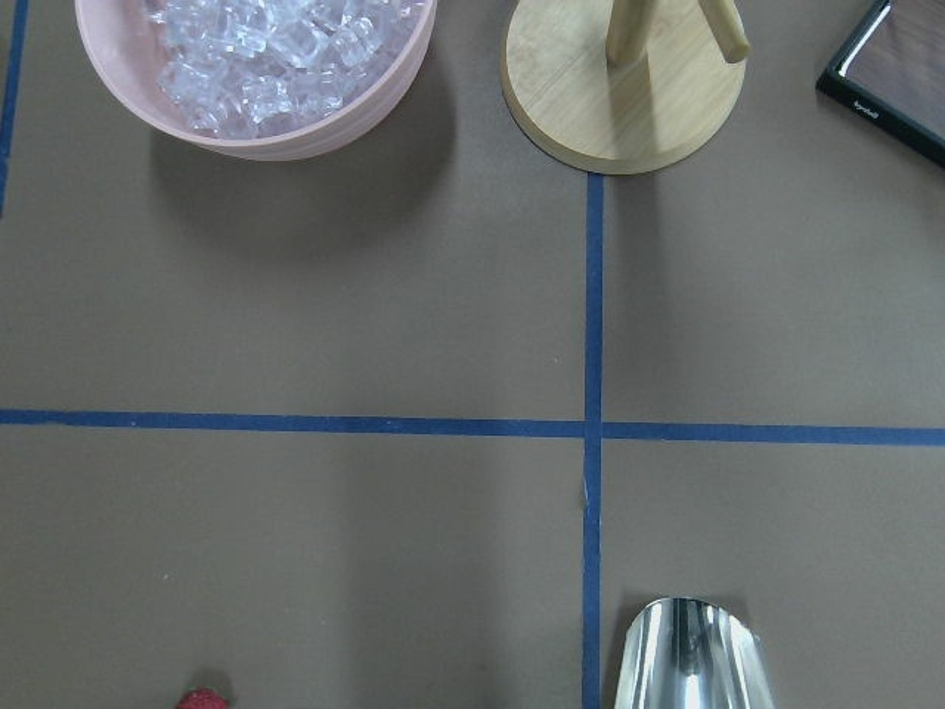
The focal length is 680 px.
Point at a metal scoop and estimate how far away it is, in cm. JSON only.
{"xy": [694, 658], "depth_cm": 37.8}
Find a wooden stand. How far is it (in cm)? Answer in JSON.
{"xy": [623, 90], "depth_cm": 41.9}
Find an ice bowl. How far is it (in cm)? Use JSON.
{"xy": [259, 65], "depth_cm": 39.3}
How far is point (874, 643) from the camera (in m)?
0.382
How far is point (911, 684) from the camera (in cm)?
37.7
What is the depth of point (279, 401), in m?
0.429
